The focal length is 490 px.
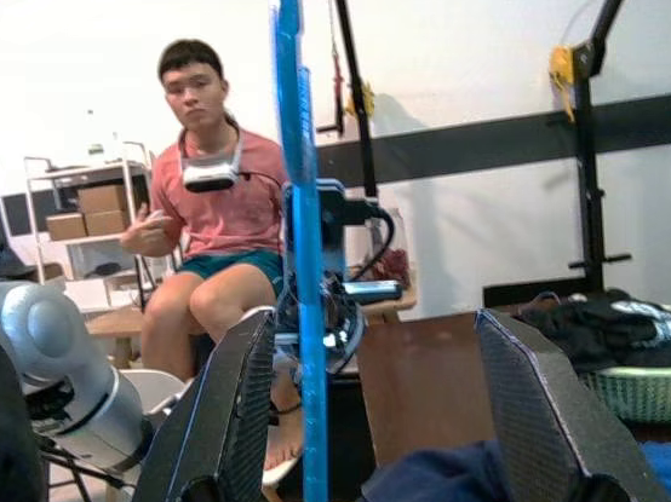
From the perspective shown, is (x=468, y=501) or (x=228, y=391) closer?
(x=228, y=391)

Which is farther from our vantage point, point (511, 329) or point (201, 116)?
point (201, 116)

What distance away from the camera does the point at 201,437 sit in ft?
0.233

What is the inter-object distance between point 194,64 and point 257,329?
1.224m

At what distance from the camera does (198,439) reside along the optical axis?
7.1 centimetres

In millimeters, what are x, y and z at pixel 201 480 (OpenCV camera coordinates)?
(-18, 31, 64)

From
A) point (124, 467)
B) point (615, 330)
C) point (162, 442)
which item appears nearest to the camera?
point (162, 442)

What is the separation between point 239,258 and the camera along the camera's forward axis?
4.226ft

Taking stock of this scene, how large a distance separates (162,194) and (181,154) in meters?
0.138

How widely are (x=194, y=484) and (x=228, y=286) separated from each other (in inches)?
42.65

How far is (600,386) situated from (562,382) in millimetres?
621

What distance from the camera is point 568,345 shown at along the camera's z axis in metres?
0.648

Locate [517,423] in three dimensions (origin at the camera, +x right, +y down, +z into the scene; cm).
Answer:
(3.2, 3.1, 8.6)

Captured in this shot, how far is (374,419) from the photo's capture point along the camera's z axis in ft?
2.472

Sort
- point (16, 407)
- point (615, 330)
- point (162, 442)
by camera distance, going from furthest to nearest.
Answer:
point (615, 330) > point (16, 407) > point (162, 442)

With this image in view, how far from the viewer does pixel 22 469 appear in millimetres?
251

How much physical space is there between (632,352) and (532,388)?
676mm

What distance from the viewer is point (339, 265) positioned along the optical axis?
0.388 metres

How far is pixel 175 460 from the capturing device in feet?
0.223

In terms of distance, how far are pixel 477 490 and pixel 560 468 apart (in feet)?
1.518

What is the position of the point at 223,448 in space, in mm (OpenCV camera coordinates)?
(-16, 28, 69)

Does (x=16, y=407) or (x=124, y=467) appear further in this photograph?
(x=124, y=467)

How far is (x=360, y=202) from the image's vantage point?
1.312 feet
